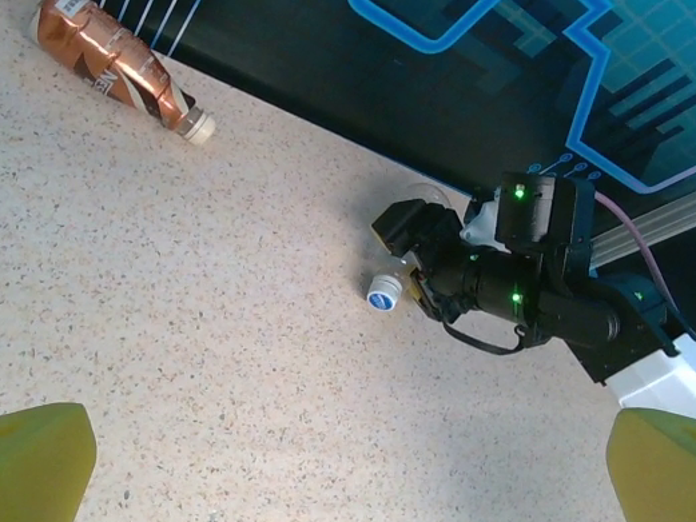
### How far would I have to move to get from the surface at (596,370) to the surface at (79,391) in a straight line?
Close to 14.3 in.

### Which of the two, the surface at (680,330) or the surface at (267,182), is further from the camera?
Farther: the surface at (267,182)

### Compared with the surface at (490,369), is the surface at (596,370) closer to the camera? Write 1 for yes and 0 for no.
1

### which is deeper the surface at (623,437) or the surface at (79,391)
The surface at (79,391) is further.

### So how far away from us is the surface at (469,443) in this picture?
Looks like 22.1 in.

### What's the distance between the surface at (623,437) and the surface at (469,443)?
About 19.9 in apart.

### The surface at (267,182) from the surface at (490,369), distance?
roughly 13.6 in

